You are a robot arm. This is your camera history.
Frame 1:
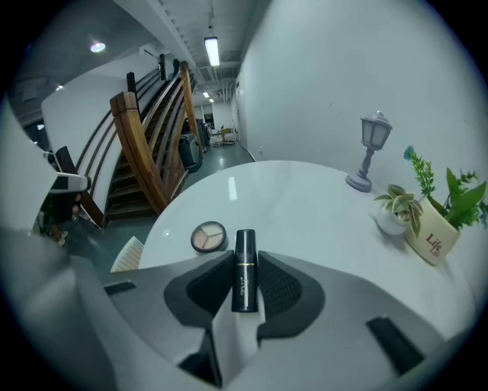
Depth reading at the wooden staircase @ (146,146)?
75.3 cm

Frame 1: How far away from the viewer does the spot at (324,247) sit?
13.4 cm

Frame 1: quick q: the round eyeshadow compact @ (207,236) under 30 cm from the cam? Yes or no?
yes

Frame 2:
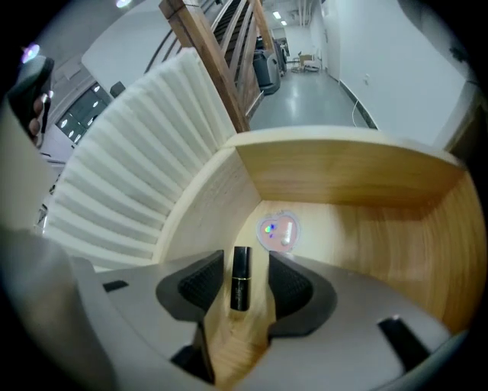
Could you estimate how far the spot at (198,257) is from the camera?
7.7 cm

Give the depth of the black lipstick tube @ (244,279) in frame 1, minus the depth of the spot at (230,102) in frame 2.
-59.8 cm

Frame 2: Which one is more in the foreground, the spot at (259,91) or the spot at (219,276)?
the spot at (219,276)

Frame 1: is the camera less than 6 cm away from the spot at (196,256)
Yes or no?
no

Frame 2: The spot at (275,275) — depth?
8.4 cm

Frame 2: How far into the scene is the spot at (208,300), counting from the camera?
6.8 cm

